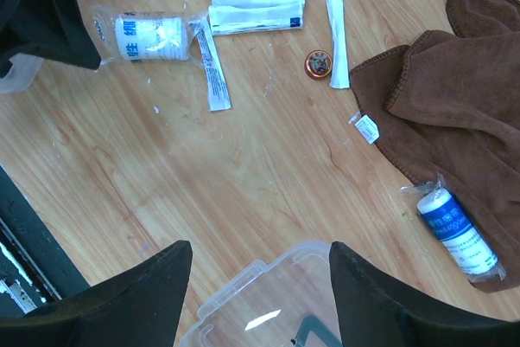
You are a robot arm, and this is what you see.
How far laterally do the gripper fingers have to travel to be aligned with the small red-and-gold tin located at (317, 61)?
Right by 4.6 cm.
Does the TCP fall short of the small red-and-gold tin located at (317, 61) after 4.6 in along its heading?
Yes.
